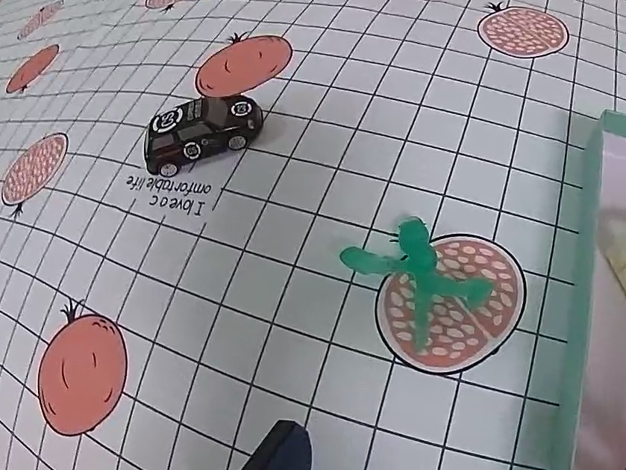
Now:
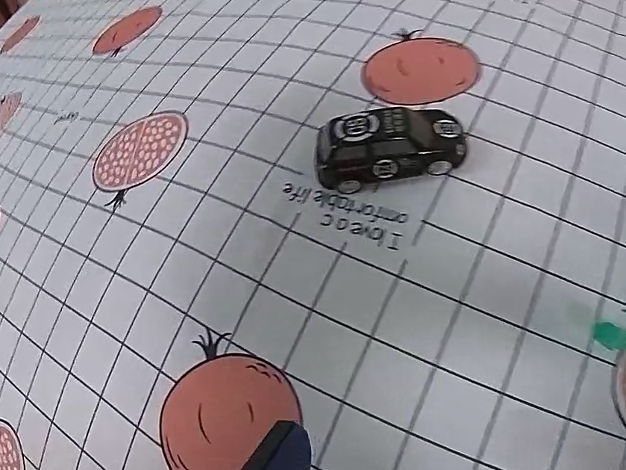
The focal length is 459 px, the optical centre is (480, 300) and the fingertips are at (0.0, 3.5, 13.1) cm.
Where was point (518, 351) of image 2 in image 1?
[287, 286]
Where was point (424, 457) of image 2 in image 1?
[210, 383]
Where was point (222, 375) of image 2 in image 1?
[77, 333]
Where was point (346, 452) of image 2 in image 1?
[154, 383]
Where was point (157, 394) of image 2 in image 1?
[36, 356]
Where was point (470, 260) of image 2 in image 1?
[255, 215]
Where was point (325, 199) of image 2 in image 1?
[154, 184]
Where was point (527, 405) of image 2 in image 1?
[293, 332]
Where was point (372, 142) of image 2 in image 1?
[177, 130]
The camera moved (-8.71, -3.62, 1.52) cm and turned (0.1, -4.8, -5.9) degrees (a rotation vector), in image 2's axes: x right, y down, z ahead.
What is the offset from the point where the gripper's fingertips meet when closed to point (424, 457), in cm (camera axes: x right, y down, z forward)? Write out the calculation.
In image 1: (210, 383)
Lens distortion: too large to triangulate
Depth by eye ≈ 17.3 cm
Right of the camera ≈ -2.2 cm
Down from the camera ≈ 6.2 cm
Offset = (right, down, depth) - fingertips = (-2.2, 6.2, 17.3) - (0.0, 3.5, 13.1) = (-2.2, 2.7, 4.2) cm
Would the fingertips close on that exact spot? no
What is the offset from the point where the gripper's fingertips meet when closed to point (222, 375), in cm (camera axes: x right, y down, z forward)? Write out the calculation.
In image 1: (77, 333)
Lens distortion: too large to triangulate
Depth by eye ≈ 17.5 cm
Right of the camera ≈ -11.2 cm
Down from the camera ≈ 3.3 cm
Offset = (right, down, depth) - fingertips = (-11.2, 3.3, 17.5) - (0.0, 3.5, 13.1) = (-11.2, -0.2, 4.4) cm
Would the fingertips close on that exact spot? no
